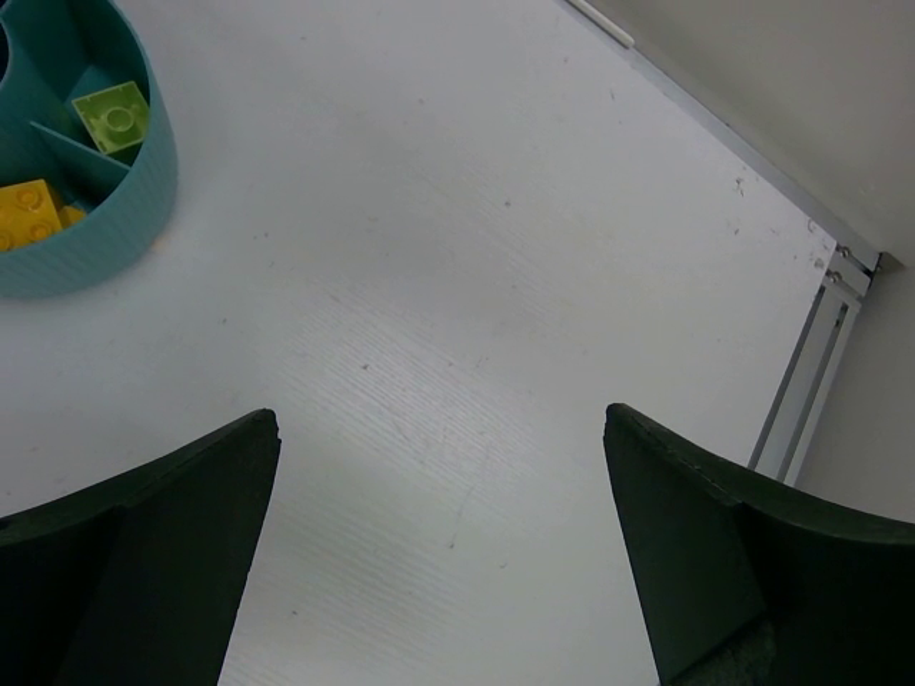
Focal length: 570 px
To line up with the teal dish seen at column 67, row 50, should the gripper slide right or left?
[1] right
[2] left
2
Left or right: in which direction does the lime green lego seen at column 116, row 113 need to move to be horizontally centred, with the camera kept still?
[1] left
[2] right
2
